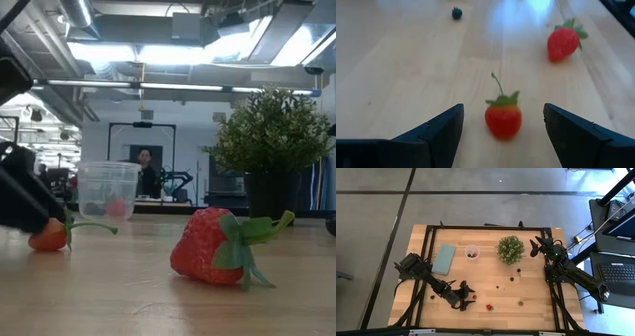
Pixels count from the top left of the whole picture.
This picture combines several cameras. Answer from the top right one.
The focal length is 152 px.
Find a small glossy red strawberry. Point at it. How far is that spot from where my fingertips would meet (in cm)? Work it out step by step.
Where the fingertips would meet: pixel (500, 112), depth ≈ 11.0 cm
Small glossy red strawberry: pixel (504, 118), depth ≈ 10.8 cm
Forward = object depth - fingertip depth = 10.8 - 11.0 = -0.2 cm
Right of the fingertips ≈ 0.2 cm
Down from the fingertips ≈ 0.5 cm
Straight-line distance = √(forward² + right² + down²) = √((-0.2)² + 0.2² + 0.5²) = 0.6 cm
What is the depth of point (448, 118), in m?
0.081
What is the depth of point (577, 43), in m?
0.164
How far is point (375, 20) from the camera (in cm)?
20.6
